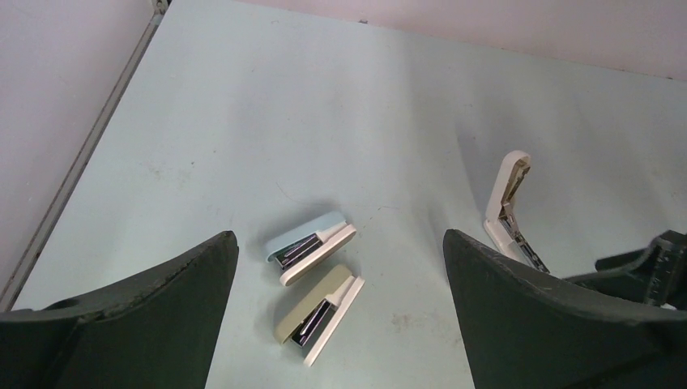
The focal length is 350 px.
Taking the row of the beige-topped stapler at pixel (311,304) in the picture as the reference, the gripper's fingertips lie above it.
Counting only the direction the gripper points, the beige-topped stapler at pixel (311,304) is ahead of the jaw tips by 6 cm.
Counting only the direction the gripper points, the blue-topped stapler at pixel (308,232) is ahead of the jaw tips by 14 cm.
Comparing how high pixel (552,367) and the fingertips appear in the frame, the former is lower.
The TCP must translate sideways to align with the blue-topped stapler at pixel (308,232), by 4 cm left.
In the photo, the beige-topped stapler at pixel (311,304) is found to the left of the gripper.
